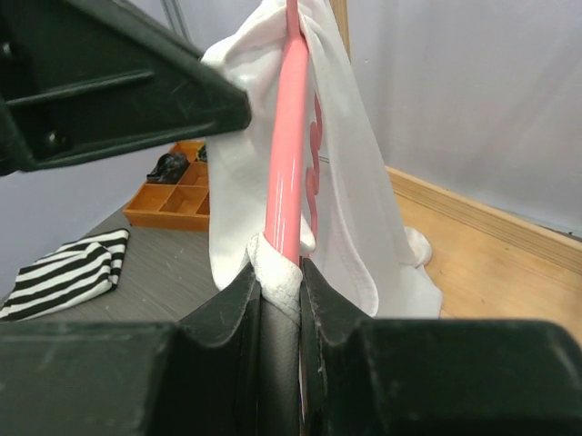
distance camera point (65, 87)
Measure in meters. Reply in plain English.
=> The distance from the camera to point (65, 87) is 0.127 meters.
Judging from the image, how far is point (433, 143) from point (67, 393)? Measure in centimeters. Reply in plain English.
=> The vector from point (433, 143) to point (67, 393) has a length of 72.6 centimeters.
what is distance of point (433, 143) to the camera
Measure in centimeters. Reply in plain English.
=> Along the camera's viewing axis, point (433, 143) is 67.2 centimeters out.
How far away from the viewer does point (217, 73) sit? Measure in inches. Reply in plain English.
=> The distance between the lens and point (217, 73) is 5.1 inches.
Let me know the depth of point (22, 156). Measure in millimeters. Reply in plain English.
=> From the viewpoint of this photo, point (22, 156) is 126 millimeters away.
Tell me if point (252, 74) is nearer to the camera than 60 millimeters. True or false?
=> False.
